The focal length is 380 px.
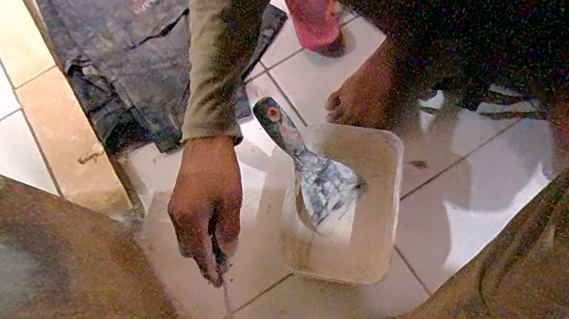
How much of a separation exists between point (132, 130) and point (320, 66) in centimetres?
31.4

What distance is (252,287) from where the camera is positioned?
0.513 metres

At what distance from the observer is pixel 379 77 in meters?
0.578

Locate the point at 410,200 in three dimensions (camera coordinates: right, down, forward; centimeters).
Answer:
(18.4, 5.9, 53.1)

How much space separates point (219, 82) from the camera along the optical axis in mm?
370

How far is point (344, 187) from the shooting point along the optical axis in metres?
0.516

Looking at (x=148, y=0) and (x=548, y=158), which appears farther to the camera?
(x=148, y=0)

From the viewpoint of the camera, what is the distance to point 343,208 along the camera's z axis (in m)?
0.523

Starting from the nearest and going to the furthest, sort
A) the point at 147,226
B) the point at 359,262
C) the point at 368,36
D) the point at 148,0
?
the point at 359,262 → the point at 147,226 → the point at 368,36 → the point at 148,0

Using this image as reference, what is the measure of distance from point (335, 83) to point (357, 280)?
327 mm

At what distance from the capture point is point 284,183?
1.837 feet

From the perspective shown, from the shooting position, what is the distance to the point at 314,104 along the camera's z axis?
638mm

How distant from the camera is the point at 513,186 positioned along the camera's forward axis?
506 mm

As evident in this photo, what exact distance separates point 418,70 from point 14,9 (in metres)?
0.832

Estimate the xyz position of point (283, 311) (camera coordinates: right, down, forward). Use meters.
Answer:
(0.000, 0.204, 0.497)

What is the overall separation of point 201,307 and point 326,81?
0.399 meters

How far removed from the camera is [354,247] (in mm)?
509

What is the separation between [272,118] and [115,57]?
374 mm

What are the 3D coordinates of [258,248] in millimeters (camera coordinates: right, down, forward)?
(-36, 126, 529)

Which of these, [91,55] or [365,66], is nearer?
[365,66]

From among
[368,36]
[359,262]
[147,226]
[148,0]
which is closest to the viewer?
[359,262]

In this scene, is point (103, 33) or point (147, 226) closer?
point (147, 226)

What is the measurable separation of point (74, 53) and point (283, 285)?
1.705ft
